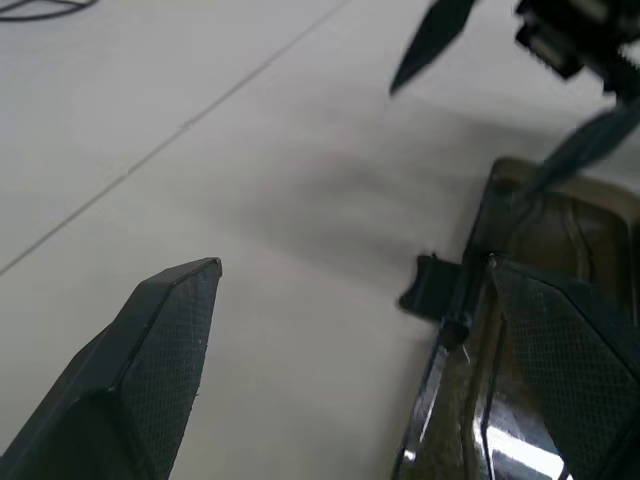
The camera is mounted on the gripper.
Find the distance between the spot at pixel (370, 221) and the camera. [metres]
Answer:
Approx. 0.196 m
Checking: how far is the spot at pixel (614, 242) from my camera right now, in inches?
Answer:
Approx. 7.6 in
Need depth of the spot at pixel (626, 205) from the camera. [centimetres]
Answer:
Approx. 20.7 cm
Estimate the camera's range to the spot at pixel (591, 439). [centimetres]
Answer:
Approx. 6.4 cm
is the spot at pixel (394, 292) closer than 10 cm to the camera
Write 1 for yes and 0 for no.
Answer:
0
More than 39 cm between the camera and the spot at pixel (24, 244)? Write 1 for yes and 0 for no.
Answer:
0
